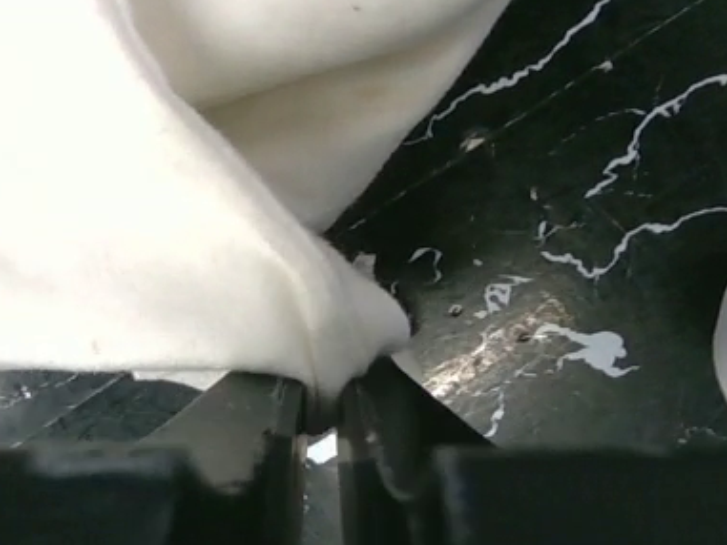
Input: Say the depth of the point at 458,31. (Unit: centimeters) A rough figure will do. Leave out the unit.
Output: 12
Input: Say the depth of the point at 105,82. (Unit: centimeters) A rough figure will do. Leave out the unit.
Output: 10
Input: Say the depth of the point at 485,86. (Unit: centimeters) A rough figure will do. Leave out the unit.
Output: 15
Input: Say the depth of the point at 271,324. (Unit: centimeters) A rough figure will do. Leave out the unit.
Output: 10
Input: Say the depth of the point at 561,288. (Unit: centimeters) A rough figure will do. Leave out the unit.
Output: 16
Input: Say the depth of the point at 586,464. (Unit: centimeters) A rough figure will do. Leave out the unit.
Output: 3
